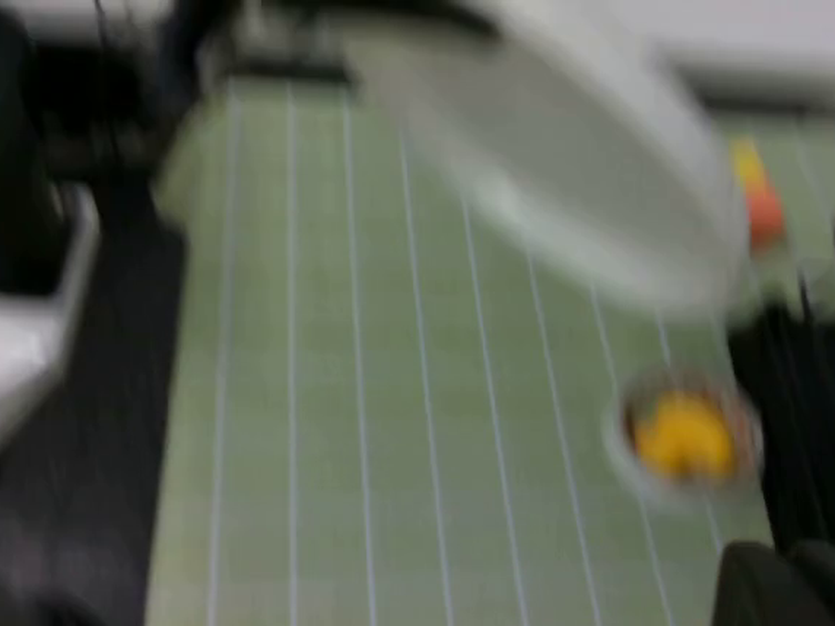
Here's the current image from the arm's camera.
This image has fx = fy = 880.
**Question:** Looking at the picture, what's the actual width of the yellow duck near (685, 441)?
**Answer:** Approximately 0.055 m.

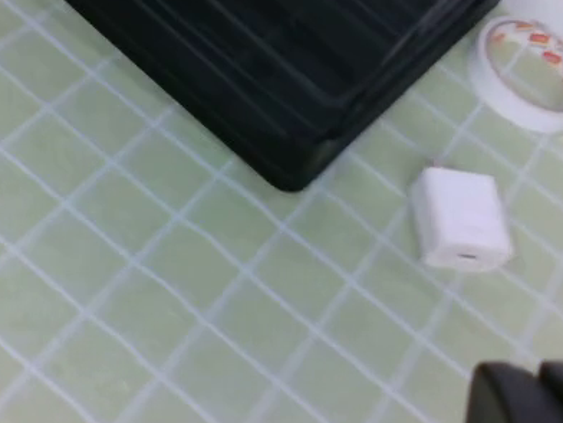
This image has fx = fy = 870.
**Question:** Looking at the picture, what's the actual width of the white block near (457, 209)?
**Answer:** Approximately 0.051 m.

